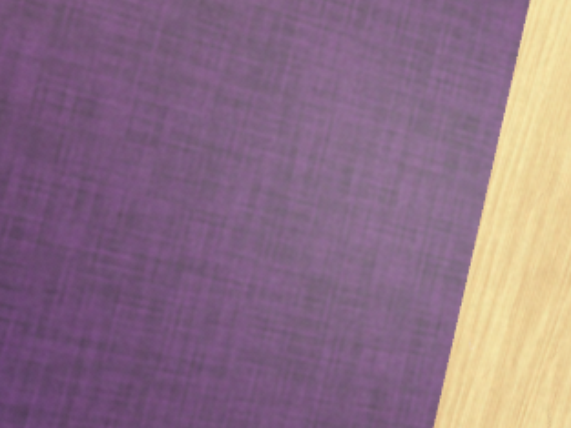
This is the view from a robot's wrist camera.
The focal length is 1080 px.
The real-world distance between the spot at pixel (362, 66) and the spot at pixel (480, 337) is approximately 74 mm.
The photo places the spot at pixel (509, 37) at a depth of 270 mm.
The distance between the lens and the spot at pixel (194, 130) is 246 mm.
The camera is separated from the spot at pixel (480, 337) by 272 mm.
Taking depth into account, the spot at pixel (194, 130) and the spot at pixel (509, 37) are 85 mm apart.
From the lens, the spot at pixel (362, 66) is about 258 mm away.
